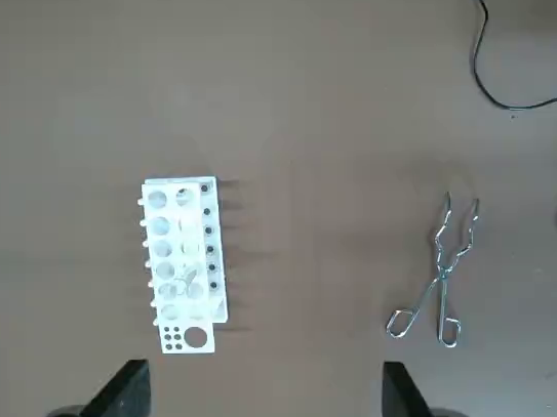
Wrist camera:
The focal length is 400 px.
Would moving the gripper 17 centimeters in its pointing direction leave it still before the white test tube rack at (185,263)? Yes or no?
yes

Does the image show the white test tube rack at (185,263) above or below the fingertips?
above

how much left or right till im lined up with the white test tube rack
left: 12.7 centimeters

